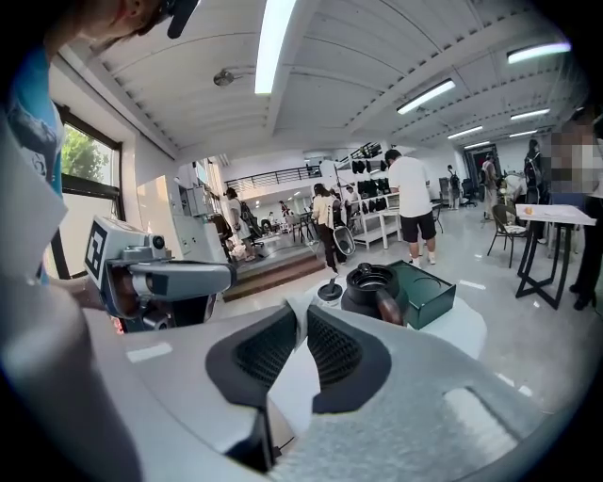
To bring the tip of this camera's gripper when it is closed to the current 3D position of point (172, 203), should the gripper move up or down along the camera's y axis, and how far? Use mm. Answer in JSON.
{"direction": "up", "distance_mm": 402}

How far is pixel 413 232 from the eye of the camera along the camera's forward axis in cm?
143.2

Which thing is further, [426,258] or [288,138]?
[288,138]

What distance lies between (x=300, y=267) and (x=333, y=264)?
58.3 cm

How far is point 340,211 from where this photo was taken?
2.133 meters

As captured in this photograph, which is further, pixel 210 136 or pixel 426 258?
pixel 210 136

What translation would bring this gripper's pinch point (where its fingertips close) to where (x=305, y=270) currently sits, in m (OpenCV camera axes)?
(0.073, 0.530, 2.228)

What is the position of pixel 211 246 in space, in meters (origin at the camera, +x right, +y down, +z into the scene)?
(-1.481, 0.171, 2.113)

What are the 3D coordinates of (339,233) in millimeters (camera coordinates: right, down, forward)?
(575, -28, 2122)

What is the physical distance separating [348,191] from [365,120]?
1.920m

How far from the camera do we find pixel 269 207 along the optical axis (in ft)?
15.006

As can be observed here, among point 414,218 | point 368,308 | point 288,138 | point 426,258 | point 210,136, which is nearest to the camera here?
point 368,308

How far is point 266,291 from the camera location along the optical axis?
2115 mm

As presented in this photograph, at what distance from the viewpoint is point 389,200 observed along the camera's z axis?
2228 mm

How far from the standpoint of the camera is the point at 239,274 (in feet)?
8.188

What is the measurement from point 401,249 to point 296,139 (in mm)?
2988

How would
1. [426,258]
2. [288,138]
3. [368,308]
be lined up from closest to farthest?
[368,308], [426,258], [288,138]

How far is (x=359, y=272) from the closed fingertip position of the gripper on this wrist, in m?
0.218

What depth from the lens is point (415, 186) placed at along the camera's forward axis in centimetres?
131.0

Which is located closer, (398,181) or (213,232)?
(398,181)

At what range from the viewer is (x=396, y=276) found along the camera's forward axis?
8.46 inches

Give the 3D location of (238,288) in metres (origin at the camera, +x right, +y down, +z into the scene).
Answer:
(-1.037, 0.872, 2.163)

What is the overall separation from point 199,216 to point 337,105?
3.099 metres

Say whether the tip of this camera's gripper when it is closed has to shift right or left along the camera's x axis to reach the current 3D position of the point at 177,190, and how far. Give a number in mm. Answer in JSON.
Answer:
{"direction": "left", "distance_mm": 1503}

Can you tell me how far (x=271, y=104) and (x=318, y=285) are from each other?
2.433 metres

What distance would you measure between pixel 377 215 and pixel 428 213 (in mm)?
1102

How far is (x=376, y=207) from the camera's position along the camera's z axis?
2.654m
